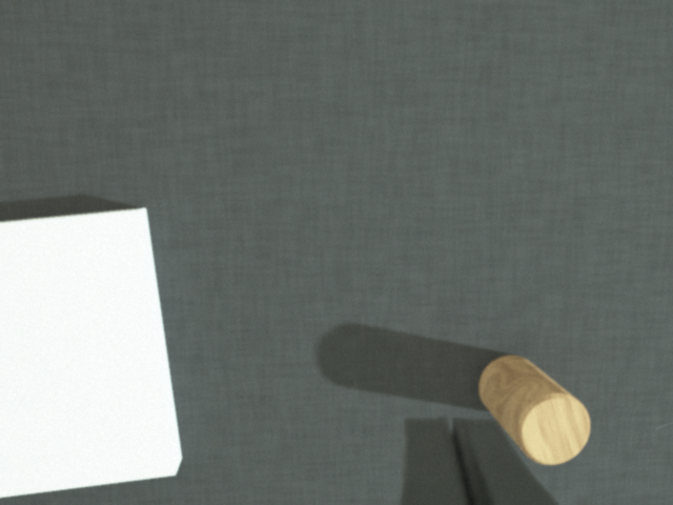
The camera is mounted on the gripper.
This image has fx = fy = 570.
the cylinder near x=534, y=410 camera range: 15 centimeters
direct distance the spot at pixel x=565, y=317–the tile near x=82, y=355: 15 centimeters
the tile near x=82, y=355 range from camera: 16 centimeters
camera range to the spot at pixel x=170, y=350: 17 centimeters
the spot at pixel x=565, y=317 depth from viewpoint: 18 centimeters
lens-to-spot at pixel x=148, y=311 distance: 16 centimeters
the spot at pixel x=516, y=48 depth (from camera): 17 centimeters
